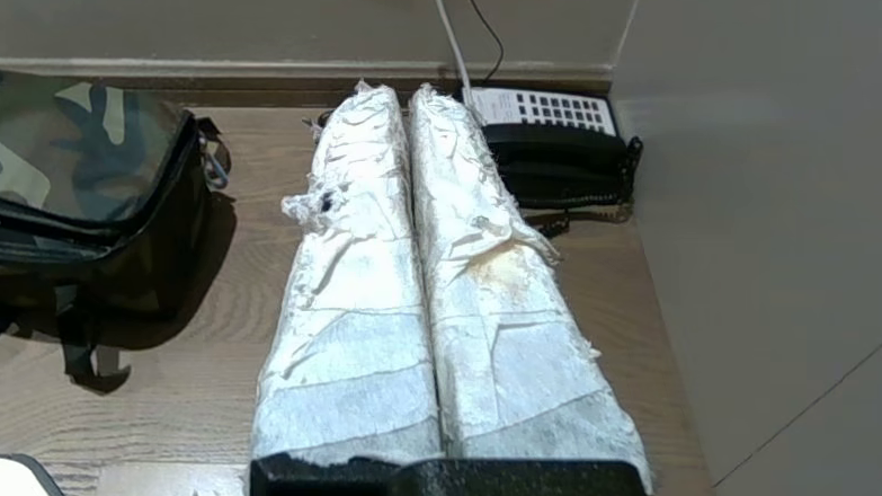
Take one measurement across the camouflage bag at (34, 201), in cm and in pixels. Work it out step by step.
Actual span ≈ 28.8 cm
Edge pixels: (7, 327), (61, 77)
Span in the image = sqrt((61 - 7)^2 + (327 - 77)^2) = 256 px
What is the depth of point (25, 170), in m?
0.732
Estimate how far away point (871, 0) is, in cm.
49.2
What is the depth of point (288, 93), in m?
1.021
